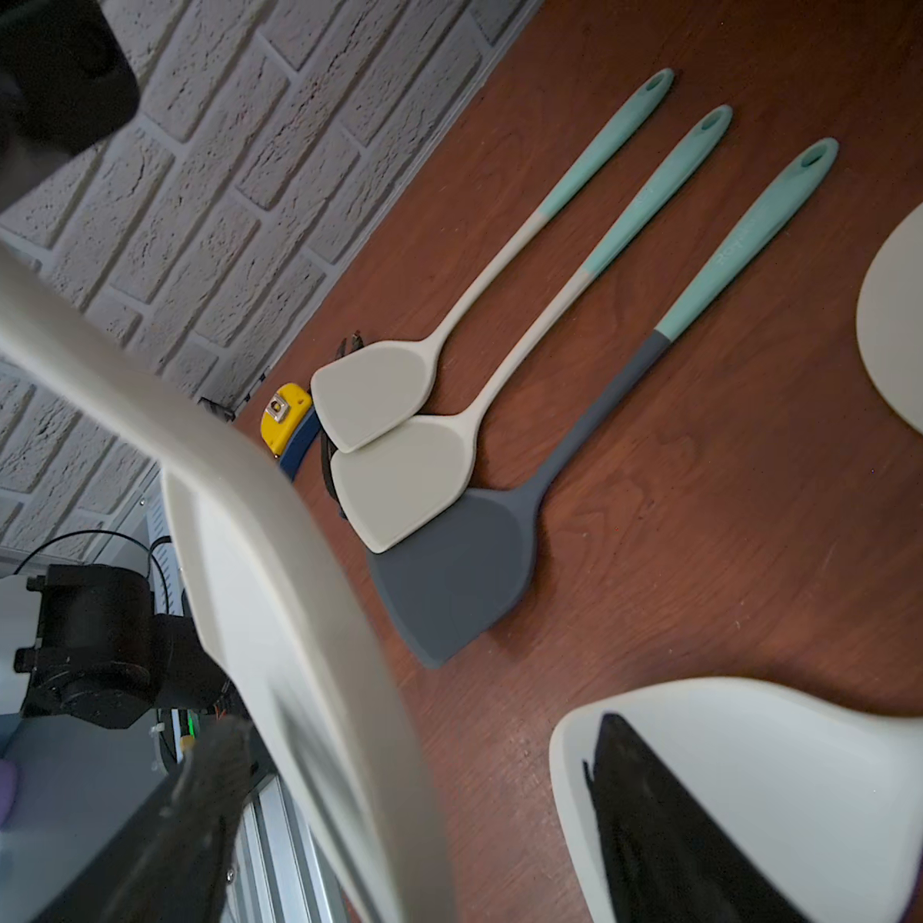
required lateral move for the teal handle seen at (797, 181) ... Right.
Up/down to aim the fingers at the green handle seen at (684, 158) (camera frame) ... Up.
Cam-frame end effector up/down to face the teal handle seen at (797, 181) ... Up.
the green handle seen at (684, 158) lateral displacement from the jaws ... Right by 15 centimetres.
